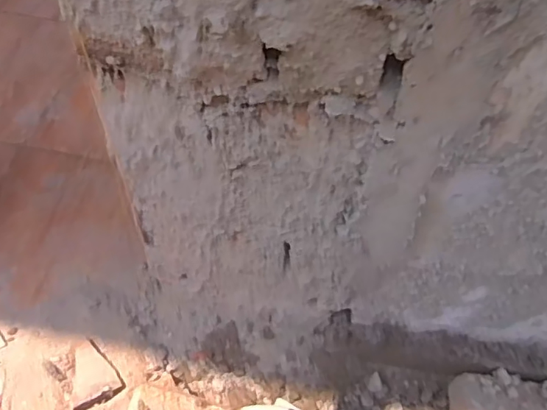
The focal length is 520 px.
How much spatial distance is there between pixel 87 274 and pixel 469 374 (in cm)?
64.9

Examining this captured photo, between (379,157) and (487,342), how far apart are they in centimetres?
44.5

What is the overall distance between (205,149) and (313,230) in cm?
16.2

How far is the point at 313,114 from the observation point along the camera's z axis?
463mm

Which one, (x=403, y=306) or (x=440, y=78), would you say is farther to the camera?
(x=403, y=306)

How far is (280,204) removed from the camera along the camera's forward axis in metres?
0.574

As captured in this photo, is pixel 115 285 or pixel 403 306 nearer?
pixel 403 306

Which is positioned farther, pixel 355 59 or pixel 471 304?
pixel 471 304

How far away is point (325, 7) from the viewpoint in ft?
1.190

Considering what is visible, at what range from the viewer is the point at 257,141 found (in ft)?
1.643

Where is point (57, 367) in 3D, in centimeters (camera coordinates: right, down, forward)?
(-33.7, 25.4, 80.5)

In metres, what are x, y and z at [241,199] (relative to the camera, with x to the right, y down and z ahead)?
(-0.036, -0.007, 0.582)

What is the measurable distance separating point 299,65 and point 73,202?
0.730 metres

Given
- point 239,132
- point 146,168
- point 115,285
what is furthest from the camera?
point 115,285

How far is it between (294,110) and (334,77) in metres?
0.060

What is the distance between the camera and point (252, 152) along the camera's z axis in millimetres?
512

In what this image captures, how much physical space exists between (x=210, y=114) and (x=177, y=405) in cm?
46.9

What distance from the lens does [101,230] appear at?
965mm

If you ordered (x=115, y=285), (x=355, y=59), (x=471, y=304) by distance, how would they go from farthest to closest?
(x=115, y=285)
(x=471, y=304)
(x=355, y=59)

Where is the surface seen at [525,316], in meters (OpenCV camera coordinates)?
(0.333, 0.148, 0.696)

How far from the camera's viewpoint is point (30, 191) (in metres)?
1.006

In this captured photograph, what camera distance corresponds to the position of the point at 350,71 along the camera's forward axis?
406 millimetres

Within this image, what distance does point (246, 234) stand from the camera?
0.639 m
